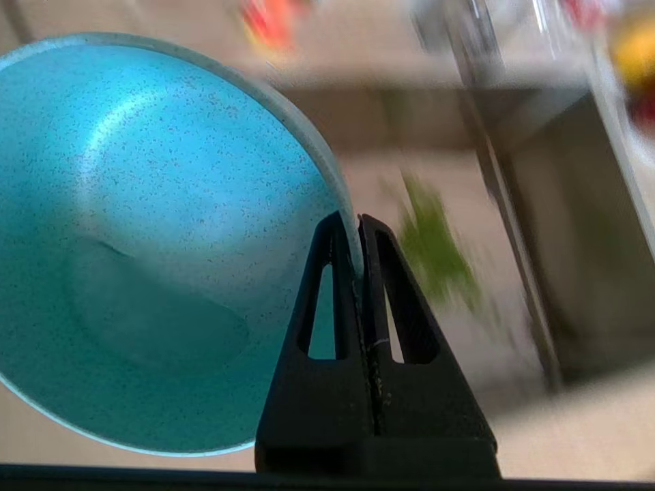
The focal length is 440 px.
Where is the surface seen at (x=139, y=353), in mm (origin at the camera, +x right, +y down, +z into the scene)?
(-69, 39, 156)

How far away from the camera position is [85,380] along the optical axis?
13.8cm

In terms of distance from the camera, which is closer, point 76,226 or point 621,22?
point 76,226

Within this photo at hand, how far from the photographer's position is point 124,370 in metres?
0.15

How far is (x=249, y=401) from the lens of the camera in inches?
5.79

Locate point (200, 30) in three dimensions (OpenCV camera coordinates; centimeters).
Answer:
(-14.2, -23.8, 47.8)

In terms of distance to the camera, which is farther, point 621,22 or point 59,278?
point 621,22

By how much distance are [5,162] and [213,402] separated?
99mm

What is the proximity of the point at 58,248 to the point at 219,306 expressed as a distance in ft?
0.19

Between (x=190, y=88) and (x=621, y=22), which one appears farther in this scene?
(x=621, y=22)

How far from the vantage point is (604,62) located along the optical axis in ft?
1.99

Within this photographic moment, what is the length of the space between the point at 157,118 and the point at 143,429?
0.326 ft

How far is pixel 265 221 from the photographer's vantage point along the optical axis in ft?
0.51

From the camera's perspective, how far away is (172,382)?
0.15 m

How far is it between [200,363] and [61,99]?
0.10m

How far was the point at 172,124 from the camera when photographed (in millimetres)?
141

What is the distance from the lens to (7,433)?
33.0 cm

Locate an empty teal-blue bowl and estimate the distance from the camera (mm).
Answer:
(112,239), 155 mm
